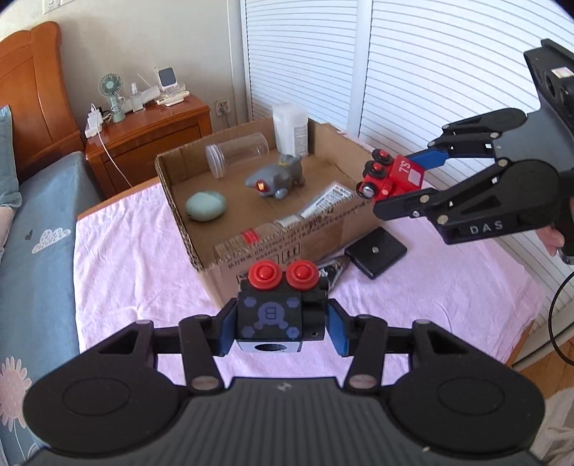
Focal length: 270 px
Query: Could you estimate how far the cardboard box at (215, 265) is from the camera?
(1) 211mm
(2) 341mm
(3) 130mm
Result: 1
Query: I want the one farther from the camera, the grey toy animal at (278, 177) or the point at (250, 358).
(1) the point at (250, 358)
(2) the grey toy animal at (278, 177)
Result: 2
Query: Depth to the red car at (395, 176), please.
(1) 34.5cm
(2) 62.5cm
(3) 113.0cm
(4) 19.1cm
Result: 4
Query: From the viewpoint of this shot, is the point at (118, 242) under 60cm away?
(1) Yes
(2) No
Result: 1
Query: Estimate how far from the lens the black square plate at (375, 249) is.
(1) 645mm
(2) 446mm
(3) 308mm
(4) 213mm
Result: 3
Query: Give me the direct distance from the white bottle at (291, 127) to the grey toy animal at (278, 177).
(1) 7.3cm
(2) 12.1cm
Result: 2
